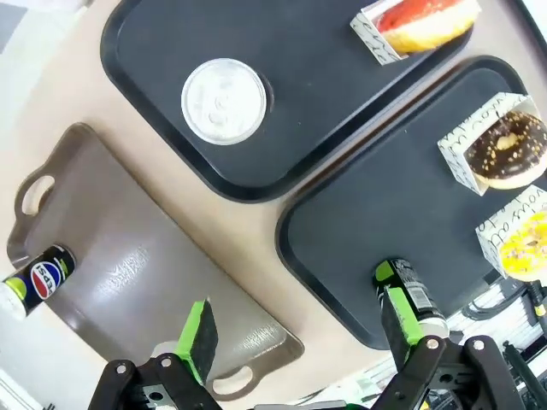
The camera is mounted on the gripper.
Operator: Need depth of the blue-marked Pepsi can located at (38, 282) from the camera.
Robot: The estimated depth of the blue-marked Pepsi can located at (38, 282) from the camera is 27.9 centimetres.
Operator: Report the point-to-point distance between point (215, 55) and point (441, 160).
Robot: The Euclidean distance from point (215, 55) to point (441, 160) measures 25.1 centimetres.
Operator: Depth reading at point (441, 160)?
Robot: Along the camera's viewing axis, point (441, 160) is 29.3 centimetres out.
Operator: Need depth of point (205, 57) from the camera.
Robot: The depth of point (205, 57) is 25.9 centimetres.
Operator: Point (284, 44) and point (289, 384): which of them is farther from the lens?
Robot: Depth comparison of point (284, 44) and point (289, 384): the farther is point (289, 384).
